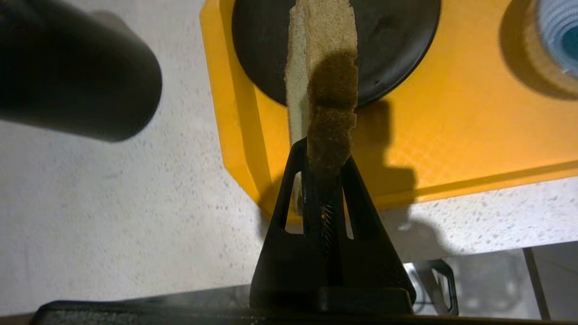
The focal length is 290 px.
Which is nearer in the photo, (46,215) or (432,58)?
(432,58)

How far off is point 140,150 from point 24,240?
7.97 inches

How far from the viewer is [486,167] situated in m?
0.243

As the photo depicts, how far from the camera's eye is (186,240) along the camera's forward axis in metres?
0.306

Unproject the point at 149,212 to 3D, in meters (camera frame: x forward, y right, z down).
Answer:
(0.318, -0.153, 0.055)

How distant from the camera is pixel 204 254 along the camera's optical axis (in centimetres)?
30.0

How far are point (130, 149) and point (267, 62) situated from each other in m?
0.185

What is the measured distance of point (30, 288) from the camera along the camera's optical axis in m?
0.354

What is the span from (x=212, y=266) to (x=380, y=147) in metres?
0.207

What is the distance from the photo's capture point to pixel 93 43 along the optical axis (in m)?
0.270

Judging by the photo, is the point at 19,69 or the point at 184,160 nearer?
the point at 19,69

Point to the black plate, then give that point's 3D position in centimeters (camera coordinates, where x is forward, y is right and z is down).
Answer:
(397, 50), at (24.7, 9.5, -9.7)

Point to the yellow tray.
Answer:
(451, 136)

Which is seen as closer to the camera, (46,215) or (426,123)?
(426,123)

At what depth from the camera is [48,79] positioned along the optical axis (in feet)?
0.775

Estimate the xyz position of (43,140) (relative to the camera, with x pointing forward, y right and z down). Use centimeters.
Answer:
(35.9, -30.6, -2.8)

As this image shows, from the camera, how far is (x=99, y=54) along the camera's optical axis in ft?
0.894

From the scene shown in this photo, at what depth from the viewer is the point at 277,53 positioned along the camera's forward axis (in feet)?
0.924

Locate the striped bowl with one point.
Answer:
(557, 36)

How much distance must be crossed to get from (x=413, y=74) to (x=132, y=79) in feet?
0.921

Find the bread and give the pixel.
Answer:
(323, 85)
